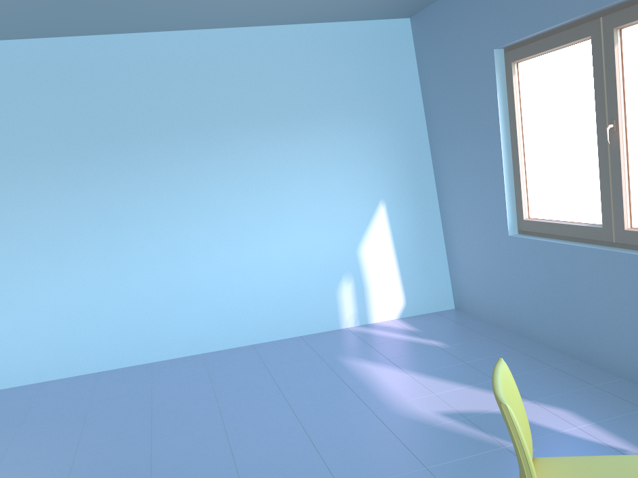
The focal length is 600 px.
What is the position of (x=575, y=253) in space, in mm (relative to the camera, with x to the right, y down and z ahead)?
(1506, 87, 3510)

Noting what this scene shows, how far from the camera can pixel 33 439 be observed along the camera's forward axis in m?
3.44

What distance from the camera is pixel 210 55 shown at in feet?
15.4

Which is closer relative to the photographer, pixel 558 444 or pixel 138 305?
pixel 558 444

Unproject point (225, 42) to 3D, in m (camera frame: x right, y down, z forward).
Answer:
(-0.74, -1.55, 4.73)

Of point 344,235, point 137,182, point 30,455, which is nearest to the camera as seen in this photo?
point 30,455

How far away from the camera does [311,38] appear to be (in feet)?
16.1

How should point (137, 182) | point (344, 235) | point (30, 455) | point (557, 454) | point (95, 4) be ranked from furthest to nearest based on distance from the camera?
point (344, 235), point (137, 182), point (95, 4), point (30, 455), point (557, 454)

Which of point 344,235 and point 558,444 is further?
point 344,235

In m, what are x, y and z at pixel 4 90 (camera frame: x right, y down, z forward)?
(-2.26, -1.07, 4.33)

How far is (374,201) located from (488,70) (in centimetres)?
141

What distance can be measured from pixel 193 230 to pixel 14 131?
1442 mm

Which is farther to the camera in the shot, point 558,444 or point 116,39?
point 116,39

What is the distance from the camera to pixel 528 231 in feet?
13.3

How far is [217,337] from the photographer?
15.5 feet

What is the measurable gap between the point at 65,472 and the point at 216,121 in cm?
273

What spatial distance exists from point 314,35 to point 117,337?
286 cm

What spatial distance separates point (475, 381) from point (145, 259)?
8.35ft

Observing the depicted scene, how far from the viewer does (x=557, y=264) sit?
3.68 metres

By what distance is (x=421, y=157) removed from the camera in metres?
5.11

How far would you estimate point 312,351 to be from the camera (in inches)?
174

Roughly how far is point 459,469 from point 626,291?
1.38m

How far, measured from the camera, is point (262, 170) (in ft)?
15.6
